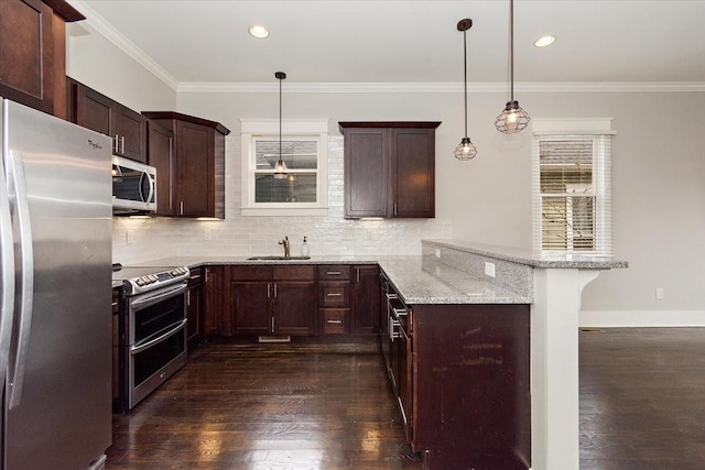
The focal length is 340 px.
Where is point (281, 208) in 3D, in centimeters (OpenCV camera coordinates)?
(-89, -33, 429)

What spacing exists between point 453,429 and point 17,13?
9.00 feet

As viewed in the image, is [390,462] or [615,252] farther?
[615,252]

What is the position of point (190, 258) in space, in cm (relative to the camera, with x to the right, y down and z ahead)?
(-193, 28, 406)

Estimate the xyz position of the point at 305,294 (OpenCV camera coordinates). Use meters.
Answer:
(-0.50, 0.63, 3.63)

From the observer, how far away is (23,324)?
1248 mm

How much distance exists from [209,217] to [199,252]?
598 millimetres

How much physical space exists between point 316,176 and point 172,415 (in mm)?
2928

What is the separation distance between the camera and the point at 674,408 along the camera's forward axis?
2342 mm

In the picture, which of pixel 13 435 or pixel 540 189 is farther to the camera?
pixel 540 189

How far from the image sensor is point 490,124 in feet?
14.1

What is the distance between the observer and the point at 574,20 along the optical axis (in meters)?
3.00

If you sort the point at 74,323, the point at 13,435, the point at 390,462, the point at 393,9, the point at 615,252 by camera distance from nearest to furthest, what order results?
the point at 13,435 → the point at 74,323 → the point at 390,462 → the point at 393,9 → the point at 615,252

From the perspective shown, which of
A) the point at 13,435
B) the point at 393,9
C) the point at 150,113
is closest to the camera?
the point at 13,435

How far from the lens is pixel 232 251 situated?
169 inches

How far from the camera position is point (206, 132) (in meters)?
3.83

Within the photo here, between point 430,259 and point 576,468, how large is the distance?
2.18 meters

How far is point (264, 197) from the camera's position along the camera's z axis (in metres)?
4.34

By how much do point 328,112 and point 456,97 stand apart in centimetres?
162

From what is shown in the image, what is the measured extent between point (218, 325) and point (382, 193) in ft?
7.56

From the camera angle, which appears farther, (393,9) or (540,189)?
(540,189)

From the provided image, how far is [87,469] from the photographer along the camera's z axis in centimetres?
161

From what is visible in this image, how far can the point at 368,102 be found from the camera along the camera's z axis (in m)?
4.29
